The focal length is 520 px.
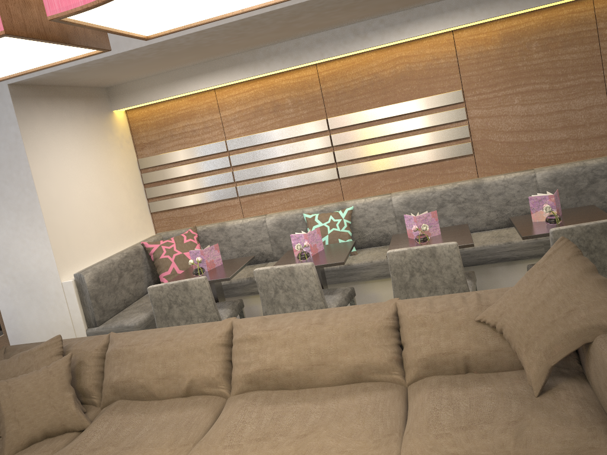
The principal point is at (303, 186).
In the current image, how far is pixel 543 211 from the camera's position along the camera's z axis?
3.14 m

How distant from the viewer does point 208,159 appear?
4.57 m

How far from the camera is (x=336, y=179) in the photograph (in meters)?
4.34

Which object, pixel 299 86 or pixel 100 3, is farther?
pixel 299 86

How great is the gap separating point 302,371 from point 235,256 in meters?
2.30

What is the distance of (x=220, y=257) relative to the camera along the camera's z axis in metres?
3.82

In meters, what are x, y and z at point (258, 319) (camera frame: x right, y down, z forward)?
(-0.21, 0.63, 2.47)

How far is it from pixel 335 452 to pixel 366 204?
2.48 m

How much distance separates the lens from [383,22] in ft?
12.7

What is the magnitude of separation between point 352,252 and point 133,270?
1.71m

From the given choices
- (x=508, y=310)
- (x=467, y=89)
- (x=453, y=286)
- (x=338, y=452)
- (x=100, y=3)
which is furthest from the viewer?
(x=467, y=89)

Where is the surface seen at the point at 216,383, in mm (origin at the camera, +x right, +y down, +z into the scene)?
(-396, 895, 2376)

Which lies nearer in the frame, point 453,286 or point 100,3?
point 100,3

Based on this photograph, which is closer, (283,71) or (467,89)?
(467,89)

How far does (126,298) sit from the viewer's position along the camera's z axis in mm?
3950

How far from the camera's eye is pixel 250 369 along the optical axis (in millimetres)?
2313

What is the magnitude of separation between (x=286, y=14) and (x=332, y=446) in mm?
2337

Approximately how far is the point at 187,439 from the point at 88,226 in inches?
90.7

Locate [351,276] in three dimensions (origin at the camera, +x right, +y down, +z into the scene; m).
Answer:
(0.35, 0.66, 3.84)

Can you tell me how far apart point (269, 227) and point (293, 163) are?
1.87 feet

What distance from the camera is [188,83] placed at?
430 cm

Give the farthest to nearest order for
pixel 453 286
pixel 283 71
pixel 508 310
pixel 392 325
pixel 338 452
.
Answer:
pixel 283 71 > pixel 453 286 > pixel 392 325 > pixel 508 310 > pixel 338 452

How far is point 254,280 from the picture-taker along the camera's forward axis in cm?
403
